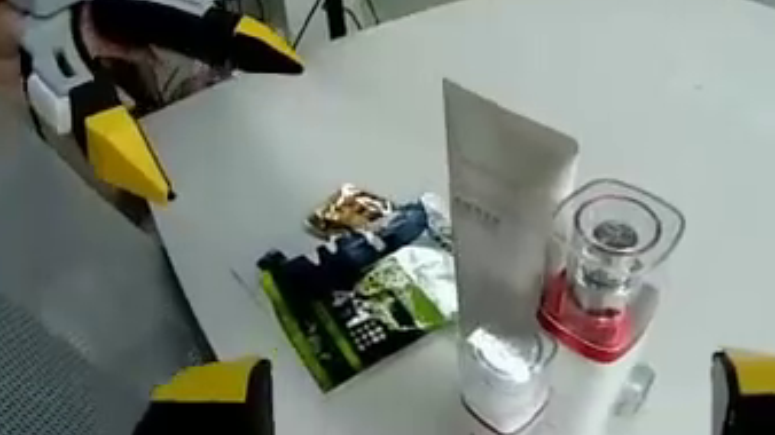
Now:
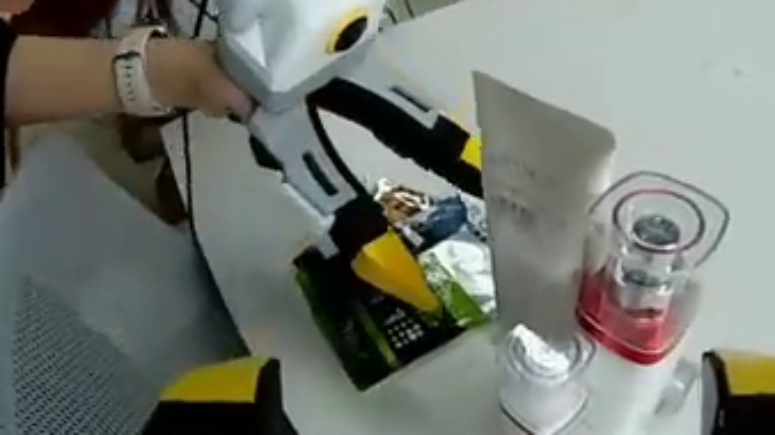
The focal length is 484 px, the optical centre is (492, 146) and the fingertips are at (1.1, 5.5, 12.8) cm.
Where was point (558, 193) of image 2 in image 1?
[521, 199]
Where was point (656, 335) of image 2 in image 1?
[616, 334]
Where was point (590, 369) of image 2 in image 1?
[551, 368]
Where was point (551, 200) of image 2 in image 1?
[514, 205]
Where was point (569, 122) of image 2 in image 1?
[533, 130]
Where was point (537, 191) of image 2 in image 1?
[501, 196]
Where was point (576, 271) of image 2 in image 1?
[538, 273]
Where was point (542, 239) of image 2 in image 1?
[505, 243]
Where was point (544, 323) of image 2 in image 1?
[506, 324]
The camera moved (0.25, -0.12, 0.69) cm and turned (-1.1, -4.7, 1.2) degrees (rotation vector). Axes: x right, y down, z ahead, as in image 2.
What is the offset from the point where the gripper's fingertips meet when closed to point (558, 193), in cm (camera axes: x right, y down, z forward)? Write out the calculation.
In image 1: (521, 199)
Lens distortion: small
Corrected for the turn = (521, 199) rotated by (1.1, 4.7, -1.2) degrees = (562, 189)
Shift in x = 562 − 558 = 4 px, too small to triangulate
Estimated depth ≈ 15.3 cm
Right of the camera = (x − centre x) × depth ÷ focal length = (558 − 492) × 15.3 ÷ 484 = 2.1 cm
Down from the camera = (y − centre y) × depth ÷ focal length = (193 − 146) × 15.3 ÷ 484 = 1.5 cm
From the fingertips = (right, down, depth) − fingertips = (2.1, 1.5, 15.3) − (1.1, 5.5, 12.8) = (1.0, -4.0, 2.5) cm
Between the fingers? no
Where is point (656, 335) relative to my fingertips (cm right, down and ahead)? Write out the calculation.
In image 1: (616, 334)
Lens distortion: too large to triangulate
Estimated depth ≈ 14.0 cm
Right of the camera ≈ 5.2 cm
Down from the camera ≈ 6.1 cm
From the fingertips = (right, down, depth) − fingertips = (5.2, 6.1, 14.0) − (1.1, 5.5, 12.8) = (4.1, 0.6, 1.2) cm
Between the fingers? maybe
